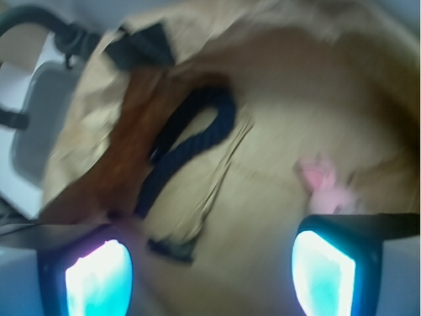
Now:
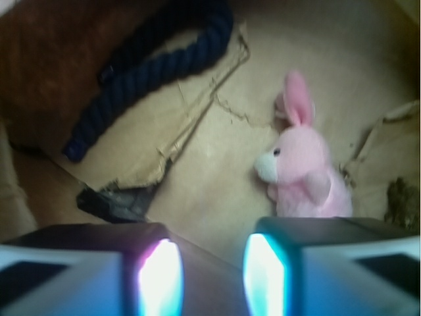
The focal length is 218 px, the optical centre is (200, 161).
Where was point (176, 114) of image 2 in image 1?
[205, 177]
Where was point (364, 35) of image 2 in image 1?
[347, 91]
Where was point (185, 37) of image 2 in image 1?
[204, 118]
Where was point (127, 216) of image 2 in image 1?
[181, 254]
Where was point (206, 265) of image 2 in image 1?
[240, 284]
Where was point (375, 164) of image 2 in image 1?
[365, 200]
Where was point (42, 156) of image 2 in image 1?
[119, 216]
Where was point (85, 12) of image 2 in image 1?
[132, 115]
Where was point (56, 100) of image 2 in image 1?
[123, 176]
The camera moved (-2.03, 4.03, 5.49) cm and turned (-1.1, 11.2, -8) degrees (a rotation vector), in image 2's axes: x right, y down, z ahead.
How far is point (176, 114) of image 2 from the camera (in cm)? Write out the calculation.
In image 1: (205, 177)
Lens distortion: small
Corrected for the turn = (205, 177) rotated by (1.1, -11.2, 8) degrees = (160, 171)
Shift in y = 171 - 114 = 57 px
Pixels from centre = 171 - 161 = 10 px
Depth = (focal length × move down - pixels from centre × move ahead) / shift = (218 × 4.03 - 10 × 5.49) / 57 = (878.54 - 54.9) / 57 = 823.64 / 57 = 14.4 cm
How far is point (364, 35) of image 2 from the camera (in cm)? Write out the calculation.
In image 1: (347, 91)
Lens distortion: too large to triangulate
Estimated depth ≈ 13.6 cm
